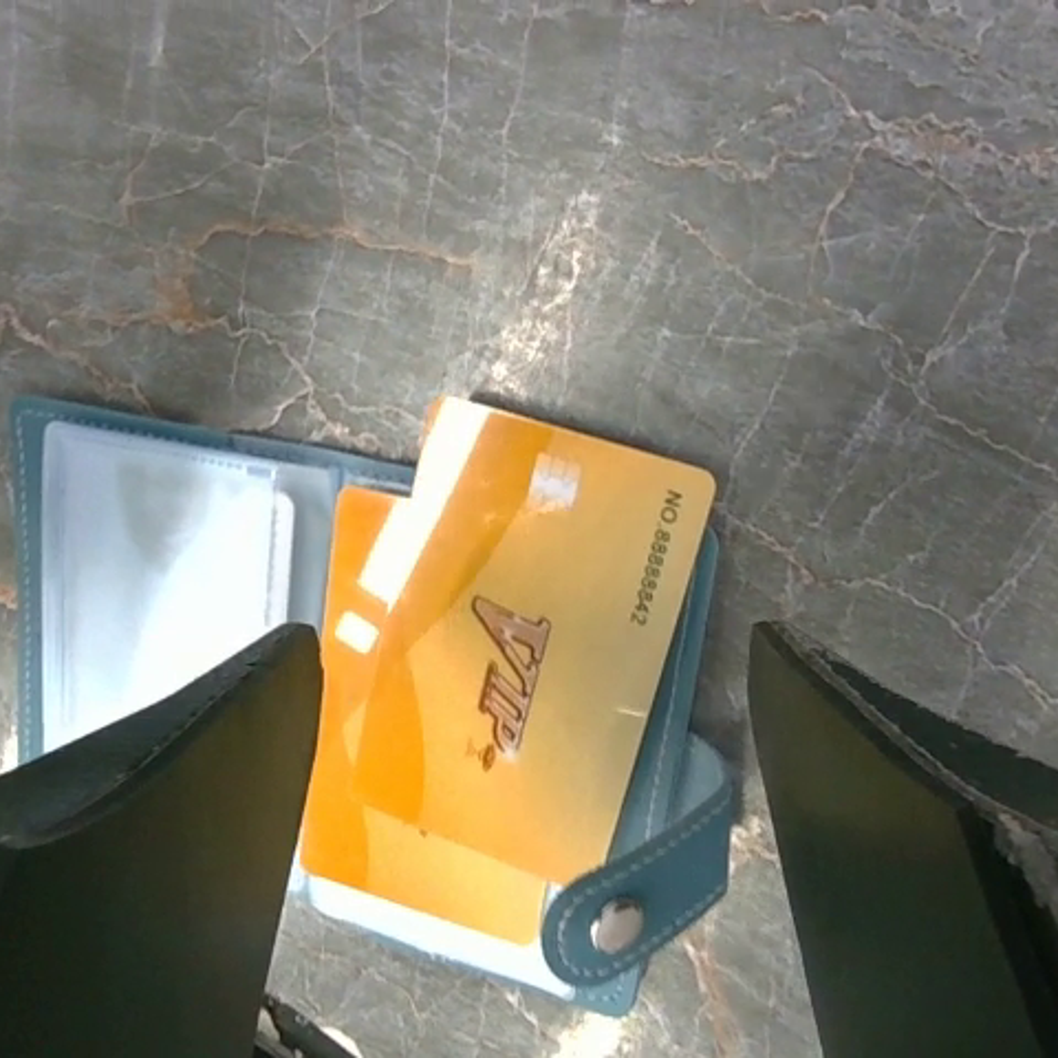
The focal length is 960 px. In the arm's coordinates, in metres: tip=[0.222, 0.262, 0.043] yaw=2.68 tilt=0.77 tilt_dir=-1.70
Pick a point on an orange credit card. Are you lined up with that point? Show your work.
Orange credit card: at (530, 560)
Spot straight below the gripper: (578, 604)
Offset right in the image ≈ -0.008 m
Offset up in the image ≈ 0.008 m
Image right, in the arm's axes = (cos(yaw), sin(yaw)) = (cos(2.68), sin(2.68)) = (-0.895, 0.445)
Image up, in the arm's axes = (-sin(yaw), cos(yaw)) = (-0.445, -0.895)
Move = offset right × image right + offset up × image up = -0.008 × (-0.895, 0.445) + 0.008 × (-0.445, -0.895) = (0.004, -0.011) m
Goal = tip + move = (0.222, 0.262) + (0.004, -0.011) = (0.226, 0.251) m
Distance to move = √(0.004² + (-0.011)²) = 0.012 m
Lined up (within 0.02 m)? 0.012 < 0.02, so yes
